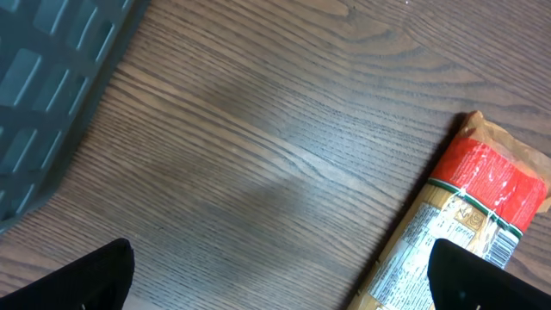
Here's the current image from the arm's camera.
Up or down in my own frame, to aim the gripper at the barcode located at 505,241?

Go down.

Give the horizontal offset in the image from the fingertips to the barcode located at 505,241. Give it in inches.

About 6.8 inches to the right, I think.

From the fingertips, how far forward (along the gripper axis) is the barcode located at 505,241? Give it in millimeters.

The barcode located at 505,241: 88 millimeters.

